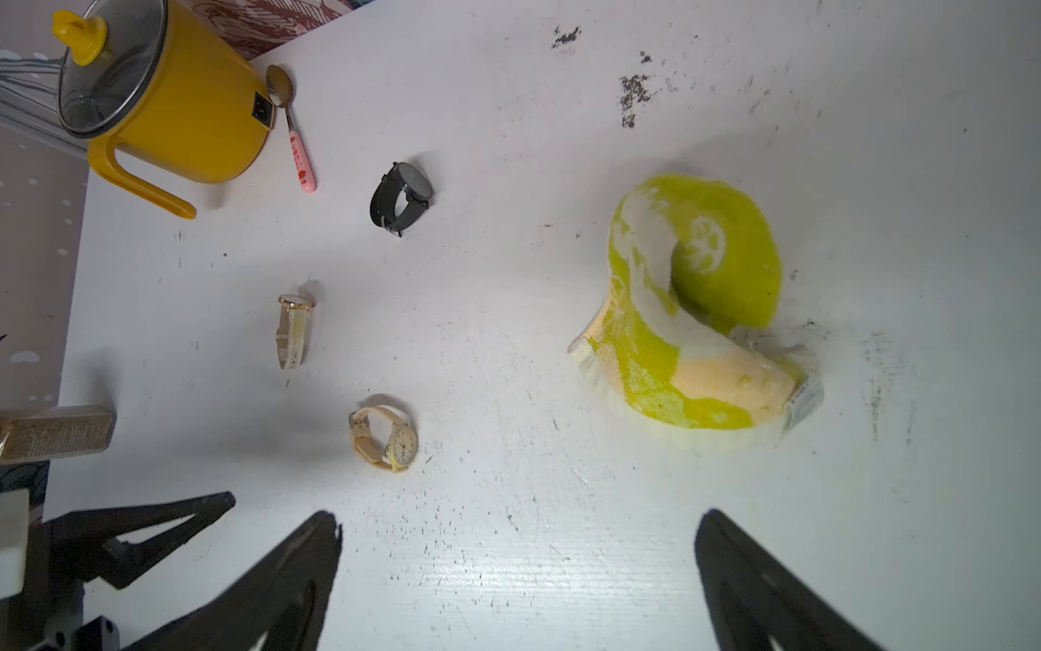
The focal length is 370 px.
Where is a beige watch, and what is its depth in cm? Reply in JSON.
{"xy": [293, 329], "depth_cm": 37.2}
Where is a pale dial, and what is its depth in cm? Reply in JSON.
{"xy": [403, 446], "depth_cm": 32.4}
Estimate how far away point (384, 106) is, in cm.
41.0
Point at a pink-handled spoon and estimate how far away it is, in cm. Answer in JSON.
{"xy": [293, 130], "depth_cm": 43.9}
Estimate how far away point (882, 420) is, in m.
0.239
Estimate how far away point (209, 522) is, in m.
0.262
